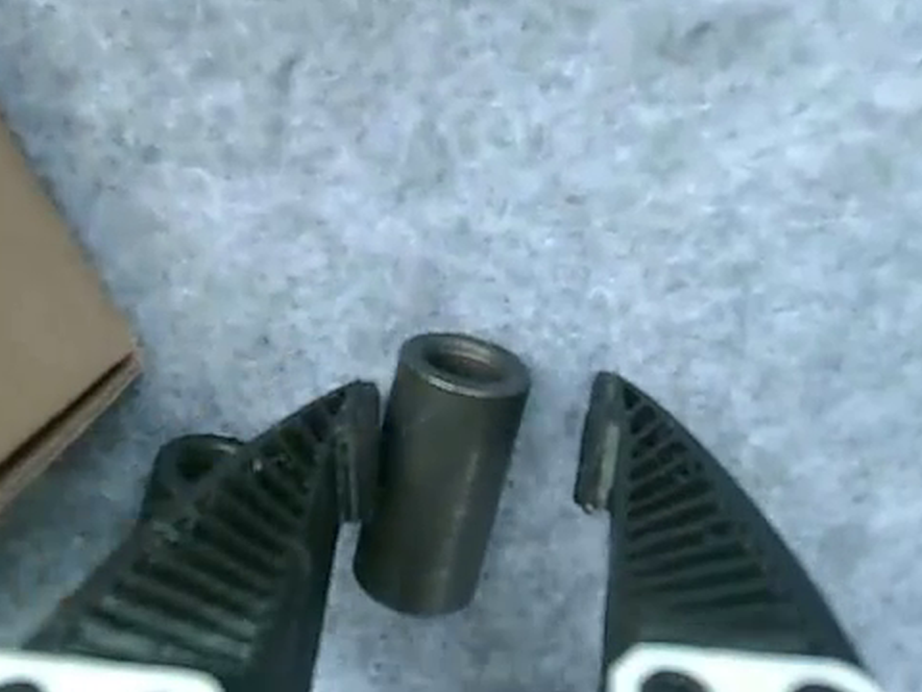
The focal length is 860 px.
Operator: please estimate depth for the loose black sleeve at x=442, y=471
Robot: Depth: 10.8 cm.
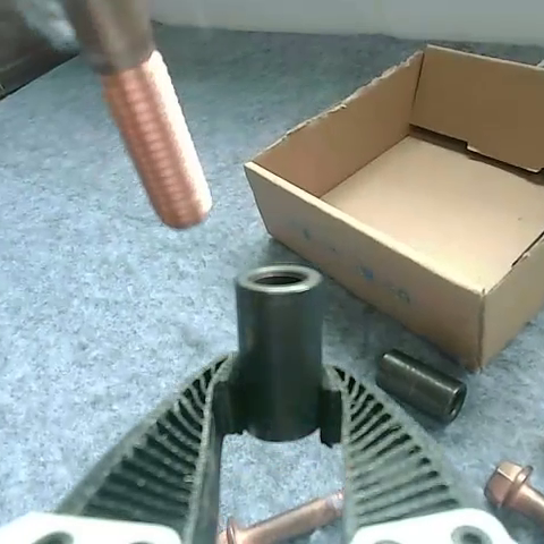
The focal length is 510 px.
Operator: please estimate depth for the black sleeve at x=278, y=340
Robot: Depth: 10.8 cm.
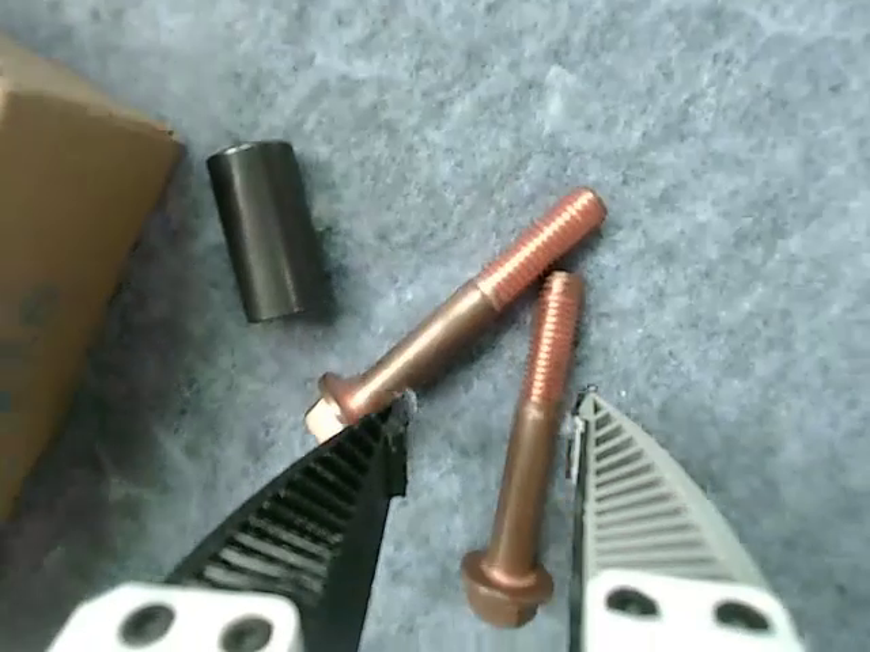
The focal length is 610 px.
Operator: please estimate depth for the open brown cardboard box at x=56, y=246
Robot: Depth: 11.2 cm.
